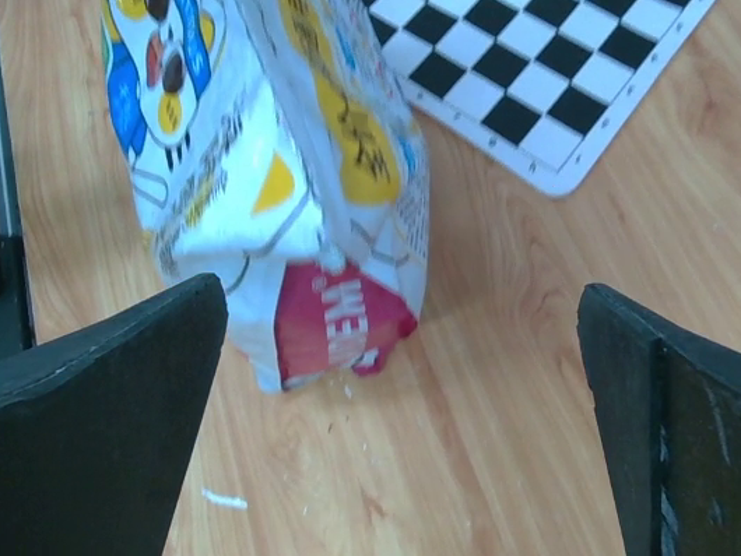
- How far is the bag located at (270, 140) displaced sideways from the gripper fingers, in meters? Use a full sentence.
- Centering the tool tip on the bag located at (270, 140) calls for a sideways translation of 0.048 m to the left.
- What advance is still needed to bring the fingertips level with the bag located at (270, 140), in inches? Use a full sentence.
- The gripper's remaining advance to be level with the bag located at (270, 140) is 2.9 in.
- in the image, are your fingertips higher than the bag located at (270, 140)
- No.
